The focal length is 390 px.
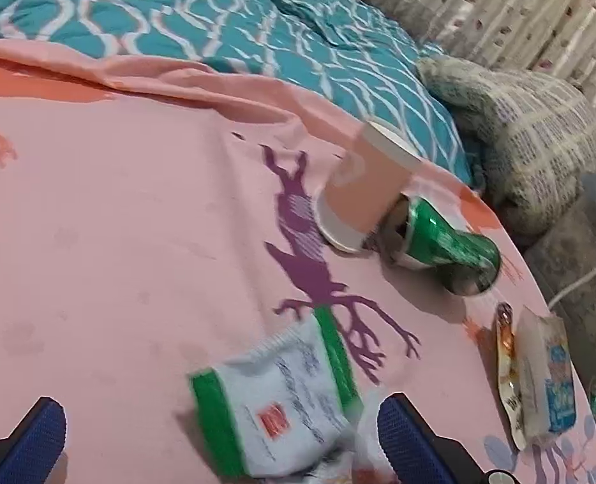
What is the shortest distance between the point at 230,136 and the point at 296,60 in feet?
0.984

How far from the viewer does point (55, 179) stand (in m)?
0.191

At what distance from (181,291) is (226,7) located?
2.348 feet

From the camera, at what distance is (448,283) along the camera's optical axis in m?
0.326

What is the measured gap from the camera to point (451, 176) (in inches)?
21.05

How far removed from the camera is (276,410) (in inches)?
5.54

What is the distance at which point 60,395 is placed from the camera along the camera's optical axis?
12.1 centimetres

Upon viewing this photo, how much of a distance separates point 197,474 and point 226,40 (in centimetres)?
55.0

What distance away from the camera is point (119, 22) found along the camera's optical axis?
37.6cm

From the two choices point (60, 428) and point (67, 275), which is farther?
point (67, 275)

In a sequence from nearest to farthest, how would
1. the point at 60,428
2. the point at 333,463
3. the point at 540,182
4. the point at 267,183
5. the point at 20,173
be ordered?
the point at 60,428, the point at 333,463, the point at 20,173, the point at 267,183, the point at 540,182

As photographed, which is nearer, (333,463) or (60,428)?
(60,428)

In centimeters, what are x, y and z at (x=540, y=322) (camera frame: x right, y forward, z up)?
(21.0, 28.2, -5.8)

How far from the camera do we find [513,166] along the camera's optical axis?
64.2cm

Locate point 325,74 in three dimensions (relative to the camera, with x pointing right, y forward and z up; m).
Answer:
(0.046, 0.528, 0.241)

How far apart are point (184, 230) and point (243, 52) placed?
1.214 feet

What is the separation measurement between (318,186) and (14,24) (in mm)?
375

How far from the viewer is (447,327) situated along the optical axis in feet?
0.978

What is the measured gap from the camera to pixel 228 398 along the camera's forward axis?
0.135 metres

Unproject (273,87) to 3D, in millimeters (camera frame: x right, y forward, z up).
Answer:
(-20, 388, 163)

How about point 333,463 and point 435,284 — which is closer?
point 333,463

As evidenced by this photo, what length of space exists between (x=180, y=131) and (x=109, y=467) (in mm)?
242

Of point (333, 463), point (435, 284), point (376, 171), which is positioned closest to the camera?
point (333, 463)
